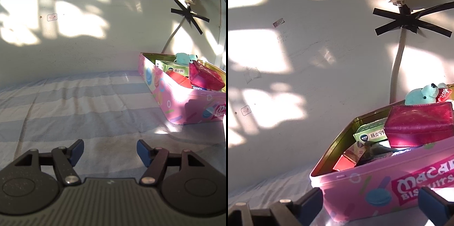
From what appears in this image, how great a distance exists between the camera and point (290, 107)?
546 mm

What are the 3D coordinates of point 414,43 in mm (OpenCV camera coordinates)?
(180, -181, 474)

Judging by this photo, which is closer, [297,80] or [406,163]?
[406,163]

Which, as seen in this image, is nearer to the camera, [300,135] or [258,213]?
[258,213]

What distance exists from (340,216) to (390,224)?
0.225 feet

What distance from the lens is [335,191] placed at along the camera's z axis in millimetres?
224

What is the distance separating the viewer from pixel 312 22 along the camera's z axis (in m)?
0.492

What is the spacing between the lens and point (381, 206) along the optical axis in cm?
21.3

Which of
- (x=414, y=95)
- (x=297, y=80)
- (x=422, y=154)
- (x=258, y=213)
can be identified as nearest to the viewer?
(x=258, y=213)

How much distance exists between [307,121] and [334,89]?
0.369 ft

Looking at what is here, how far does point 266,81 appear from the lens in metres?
0.538

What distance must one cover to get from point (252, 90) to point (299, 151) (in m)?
0.225

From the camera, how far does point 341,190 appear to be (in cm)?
22.2

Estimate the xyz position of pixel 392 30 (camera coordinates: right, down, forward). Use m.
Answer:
(0.122, -0.213, 0.473)

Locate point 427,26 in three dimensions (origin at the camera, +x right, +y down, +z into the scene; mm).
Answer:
(210, -230, 458)

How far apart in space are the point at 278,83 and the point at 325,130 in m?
0.182

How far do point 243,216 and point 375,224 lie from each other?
0.177 m

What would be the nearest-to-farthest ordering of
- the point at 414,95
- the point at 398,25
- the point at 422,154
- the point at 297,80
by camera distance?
1. the point at 422,154
2. the point at 414,95
3. the point at 398,25
4. the point at 297,80

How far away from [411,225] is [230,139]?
60.0 cm

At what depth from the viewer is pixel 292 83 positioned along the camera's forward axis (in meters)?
0.531

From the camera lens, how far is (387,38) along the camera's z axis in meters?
0.480

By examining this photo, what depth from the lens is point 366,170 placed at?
0.678 feet

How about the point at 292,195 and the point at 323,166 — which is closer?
the point at 323,166
